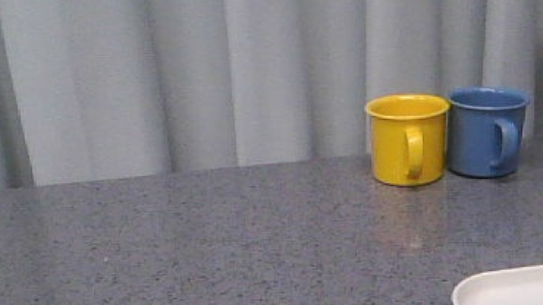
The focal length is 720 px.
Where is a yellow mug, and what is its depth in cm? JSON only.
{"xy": [408, 123], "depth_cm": 62.8}
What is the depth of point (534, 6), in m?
0.719
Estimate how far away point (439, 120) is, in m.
0.639
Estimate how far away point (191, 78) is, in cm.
70.6
